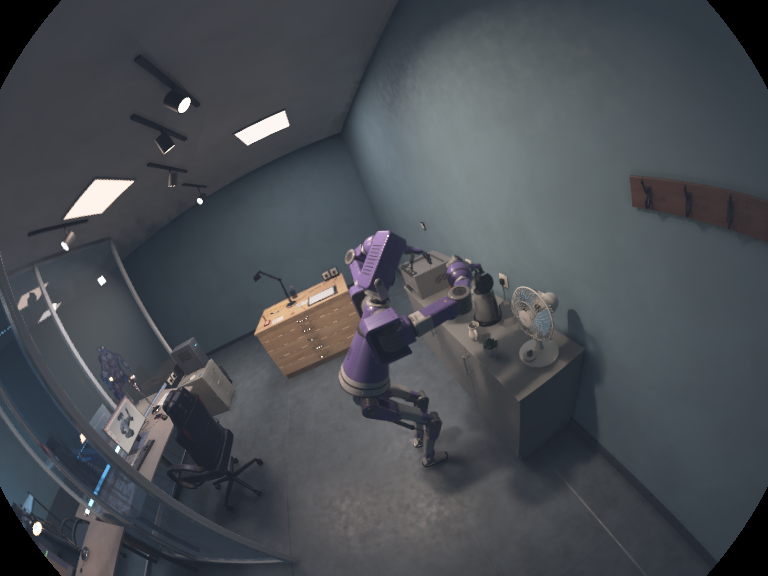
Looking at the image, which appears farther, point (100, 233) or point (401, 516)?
point (100, 233)

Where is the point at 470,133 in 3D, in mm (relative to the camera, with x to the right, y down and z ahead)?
(460, -822, 1166)

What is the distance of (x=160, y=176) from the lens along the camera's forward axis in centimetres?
180.2

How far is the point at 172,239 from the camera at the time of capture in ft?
12.405

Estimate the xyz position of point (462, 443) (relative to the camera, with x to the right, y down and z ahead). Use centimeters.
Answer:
(54.7, 108.3, 153.8)

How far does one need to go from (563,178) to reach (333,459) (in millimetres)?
2325

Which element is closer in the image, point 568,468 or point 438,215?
point 568,468

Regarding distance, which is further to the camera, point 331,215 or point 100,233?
point 331,215

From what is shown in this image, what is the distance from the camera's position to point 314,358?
295.8 centimetres

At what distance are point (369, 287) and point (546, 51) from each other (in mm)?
1132

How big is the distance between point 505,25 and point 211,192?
15.613 feet

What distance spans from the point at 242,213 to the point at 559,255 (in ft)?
15.338

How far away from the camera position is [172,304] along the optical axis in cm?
412.7

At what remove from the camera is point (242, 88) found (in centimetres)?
129.5

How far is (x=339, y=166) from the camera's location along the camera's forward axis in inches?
167.31

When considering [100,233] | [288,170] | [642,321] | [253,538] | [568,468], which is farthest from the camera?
[288,170]

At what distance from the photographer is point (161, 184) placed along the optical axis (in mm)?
1992

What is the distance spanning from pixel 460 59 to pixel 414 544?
102.03 inches

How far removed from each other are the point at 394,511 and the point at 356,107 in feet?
12.674

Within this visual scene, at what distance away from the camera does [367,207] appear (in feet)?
15.142

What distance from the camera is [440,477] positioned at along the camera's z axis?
4.467 ft

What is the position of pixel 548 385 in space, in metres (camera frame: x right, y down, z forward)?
(0.769, 0.456, 0.992)

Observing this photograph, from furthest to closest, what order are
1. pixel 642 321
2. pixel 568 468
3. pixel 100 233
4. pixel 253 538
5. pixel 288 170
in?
pixel 288 170
pixel 100 233
pixel 253 538
pixel 568 468
pixel 642 321
